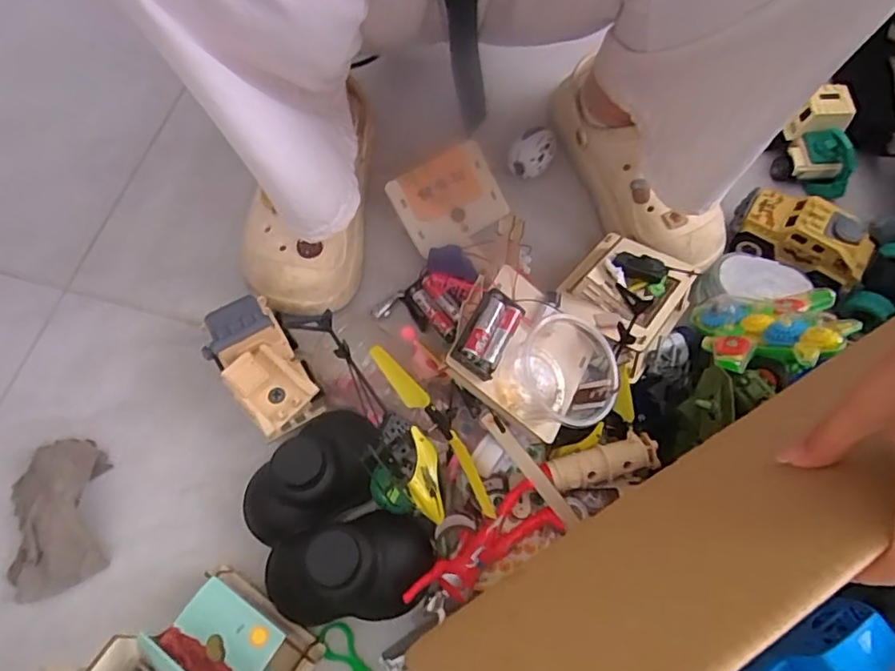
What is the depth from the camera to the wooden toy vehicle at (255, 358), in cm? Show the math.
Opposite edges: (220, 307), (295, 428)
Physical span across the view ≈ 11.4 cm
Apparent span = √((295 − 220)² + (428 − 307)²) = 142 px
Focal length ≈ 580 px
Depth = focal length × physical span ÷ apparent span = 580 × 11.4 ÷ 142 = 46.6 cm
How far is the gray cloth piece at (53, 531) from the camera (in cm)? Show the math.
Opposite edges: (60, 439), (55, 595)
Physical span across the view ≈ 11.6 cm
Apparent span = √((60 − 55)² + (595 − 439)²) = 156 px
Depth = focal length × physical span ÷ apparent span = 580 × 11.6 ÷ 156 = 43.1 cm
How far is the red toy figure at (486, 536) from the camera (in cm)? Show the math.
Opposite edges: (408, 588), (532, 488)
Physical span across the view ≈ 11.6 cm
Apparent span = √((532 − 408)² + (588 − 488)²) = 159 px
Depth = focal length × physical span ÷ apparent span = 580 × 11.6 ÷ 159 = 42.3 cm
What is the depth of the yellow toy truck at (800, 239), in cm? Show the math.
Opposite edges: (734, 209), (871, 258)
Physical span across the view ≈ 13.3 cm
Apparent span = √((871 − 734)² + (258 − 209)²) = 145 px
Depth = focal length × physical span ÷ apparent span = 580 × 13.3 ÷ 145 = 53.2 cm
